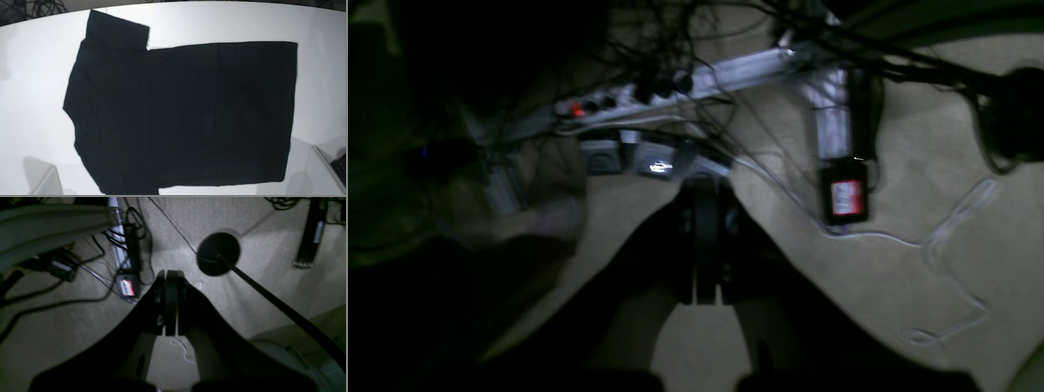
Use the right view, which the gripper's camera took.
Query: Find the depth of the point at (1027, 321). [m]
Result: 0.283 m
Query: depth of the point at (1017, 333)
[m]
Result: 0.287 m
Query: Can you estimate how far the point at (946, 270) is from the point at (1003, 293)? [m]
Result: 0.061 m
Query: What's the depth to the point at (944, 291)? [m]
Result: 0.284 m
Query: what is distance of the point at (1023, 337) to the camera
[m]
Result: 0.287 m
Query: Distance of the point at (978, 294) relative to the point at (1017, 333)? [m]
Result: 0.062 m
